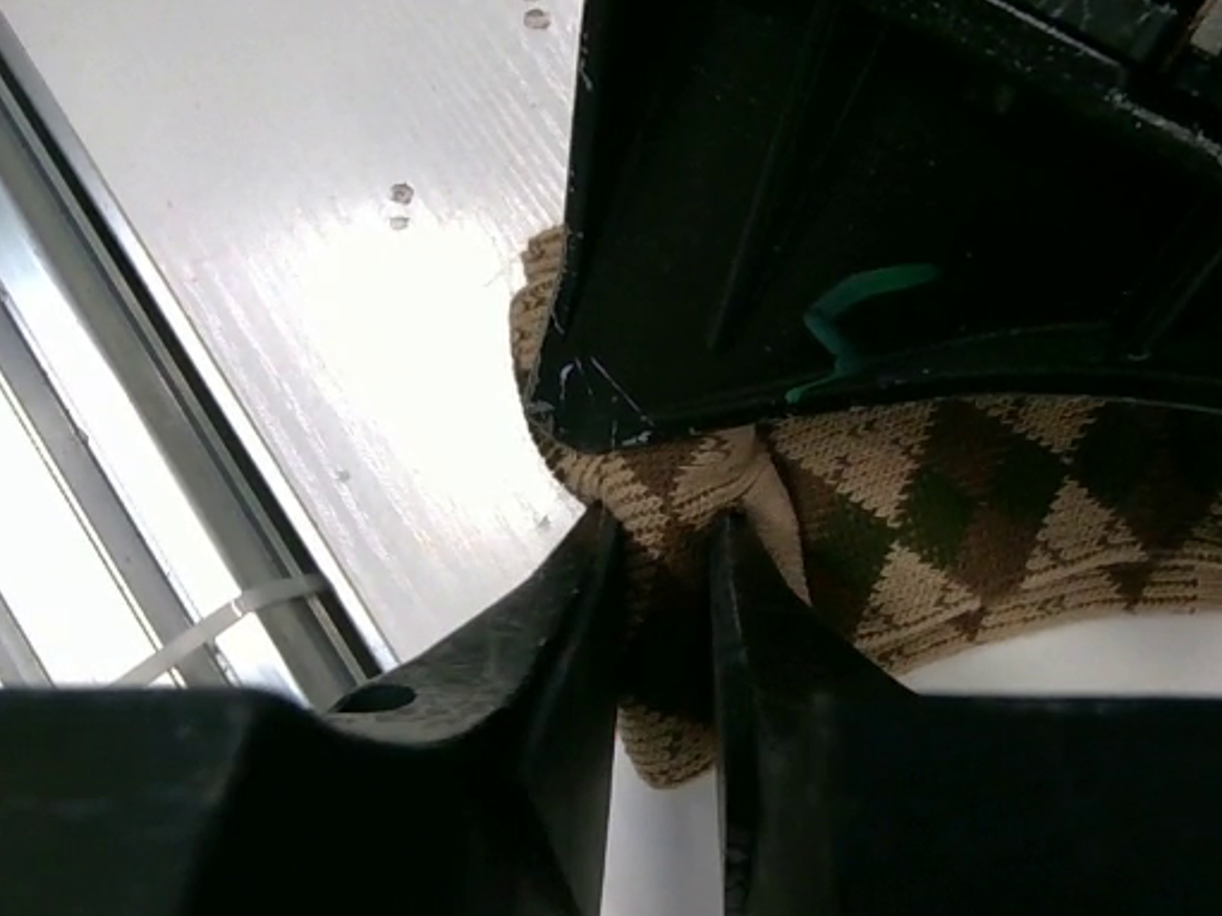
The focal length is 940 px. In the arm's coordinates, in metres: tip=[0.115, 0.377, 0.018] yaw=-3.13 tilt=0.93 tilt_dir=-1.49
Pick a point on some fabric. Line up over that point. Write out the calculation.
Fabric: pixel (938, 524)
Where the gripper would land: (667, 528)
Error right in the picture ≈ 0.042 m
Error up in the picture ≈ 0.001 m
Picture right, in the arm's axes = (cos(yaw), sin(yaw)) = (cos(-3.13), sin(-3.13)) = (-1.000, -0.012)
Picture up, in the arm's axes = (-sin(yaw), cos(yaw)) = (0.012, -1.000)
Move = error right * picture right + error up * picture up = 0.042 * (-1.000, -0.012) + 0.001 * (0.012, -1.000) = (-0.042, -0.002) m
Target = tip + move = (0.115, 0.377) + (-0.042, -0.002) = (0.073, 0.375) m
Distance to move = sqrt((-0.042)^2 + (-0.002)^2) = 0.042 m
Lined up before moving (within 0.02 m)? 0.042 >= 0.02, so no
